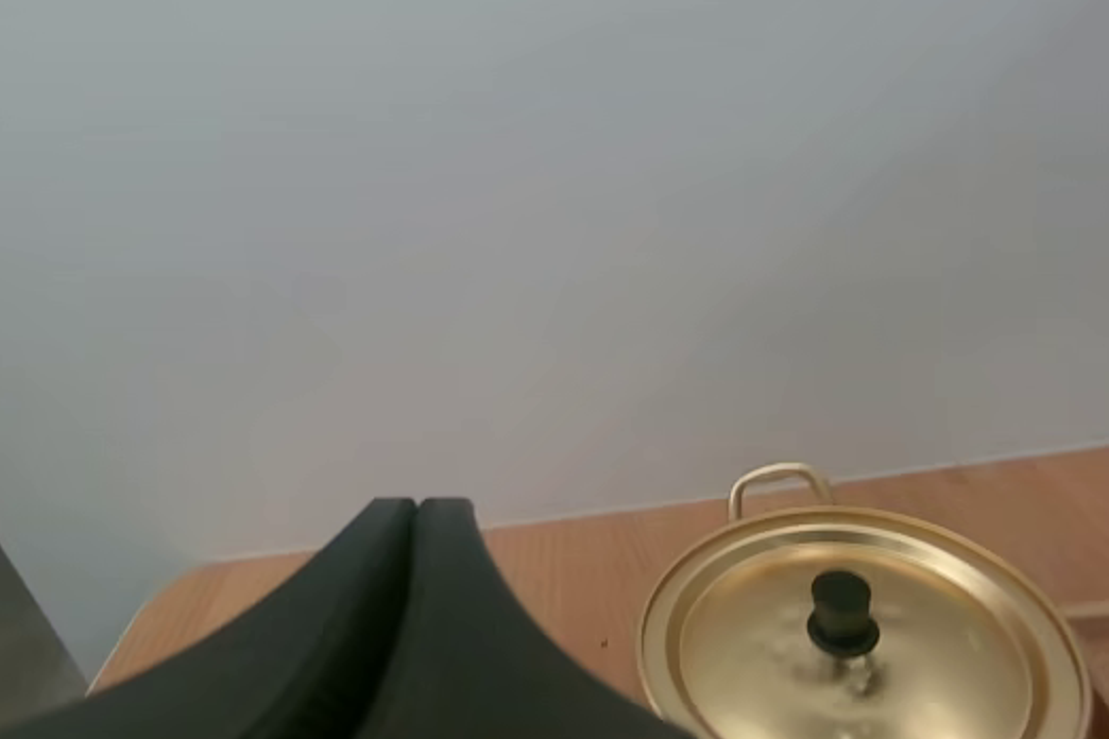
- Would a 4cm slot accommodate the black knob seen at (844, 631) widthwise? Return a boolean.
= true
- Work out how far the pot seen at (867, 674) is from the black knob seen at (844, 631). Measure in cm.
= 1.7
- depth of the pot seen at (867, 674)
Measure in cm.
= 32.2
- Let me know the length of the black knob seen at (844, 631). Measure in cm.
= 3.3
